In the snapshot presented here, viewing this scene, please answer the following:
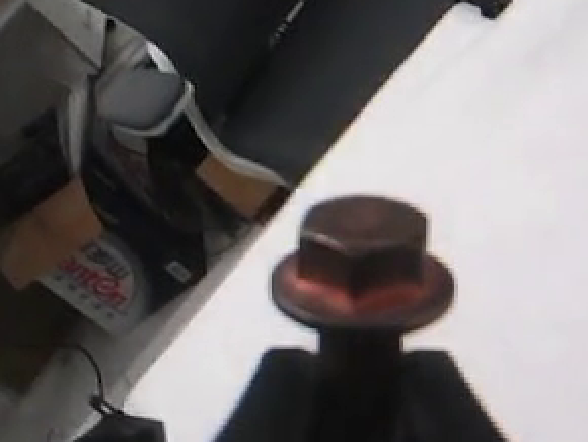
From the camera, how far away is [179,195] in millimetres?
2195

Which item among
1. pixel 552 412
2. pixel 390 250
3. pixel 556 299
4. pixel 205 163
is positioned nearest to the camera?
pixel 390 250

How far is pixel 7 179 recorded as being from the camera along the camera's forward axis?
7.318ft

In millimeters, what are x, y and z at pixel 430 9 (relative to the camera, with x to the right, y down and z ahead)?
(192, -298, 1368)

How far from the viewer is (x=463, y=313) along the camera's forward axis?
57.8 centimetres

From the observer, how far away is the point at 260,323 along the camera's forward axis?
697mm

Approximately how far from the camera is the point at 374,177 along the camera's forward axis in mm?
709

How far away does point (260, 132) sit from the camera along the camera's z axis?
1490 mm

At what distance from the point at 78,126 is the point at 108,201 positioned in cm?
17.1

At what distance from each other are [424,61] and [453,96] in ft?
0.20

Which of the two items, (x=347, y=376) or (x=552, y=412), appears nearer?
(x=347, y=376)

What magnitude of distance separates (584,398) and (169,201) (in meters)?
1.75

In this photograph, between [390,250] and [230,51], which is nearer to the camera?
[390,250]

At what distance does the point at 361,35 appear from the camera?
1.46m

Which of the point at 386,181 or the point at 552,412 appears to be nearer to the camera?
the point at 552,412

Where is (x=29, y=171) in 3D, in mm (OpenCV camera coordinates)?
(-562, -108, 2166)

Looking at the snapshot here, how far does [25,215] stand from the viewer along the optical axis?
2.02m

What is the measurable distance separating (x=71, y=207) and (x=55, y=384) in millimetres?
469

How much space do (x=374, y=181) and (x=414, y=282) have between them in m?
0.61

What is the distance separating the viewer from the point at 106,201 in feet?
6.87

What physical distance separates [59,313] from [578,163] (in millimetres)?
1816

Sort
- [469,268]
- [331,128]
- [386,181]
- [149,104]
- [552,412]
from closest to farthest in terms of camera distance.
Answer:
[552,412] < [469,268] < [386,181] < [149,104] < [331,128]

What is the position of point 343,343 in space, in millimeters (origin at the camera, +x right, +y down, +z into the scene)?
(5, 12, 101)
